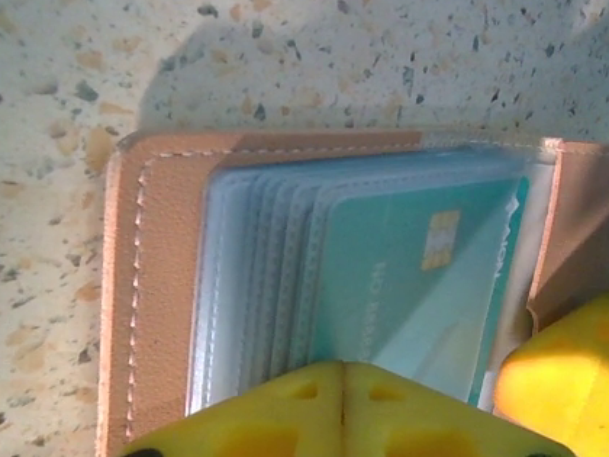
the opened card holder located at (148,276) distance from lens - 8 cm
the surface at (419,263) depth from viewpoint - 10 cm
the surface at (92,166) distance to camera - 7 cm
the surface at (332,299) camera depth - 9 cm
